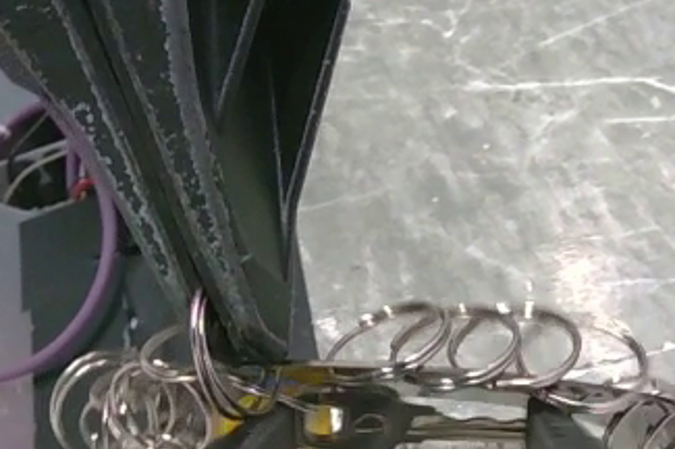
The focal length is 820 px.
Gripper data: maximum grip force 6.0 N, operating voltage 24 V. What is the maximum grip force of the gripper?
The gripper's maximum grip force is 6.0 N.

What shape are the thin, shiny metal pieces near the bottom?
Round loops

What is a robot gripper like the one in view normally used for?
It is normally used for picking up and holding objects.

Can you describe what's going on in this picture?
A worn black gripper reaches down from the top left towards a cluster of shiny metal rings and dark items along the bottom. Behind them is a scratched, shiny grey surface, and a purple cord curves along the left side.

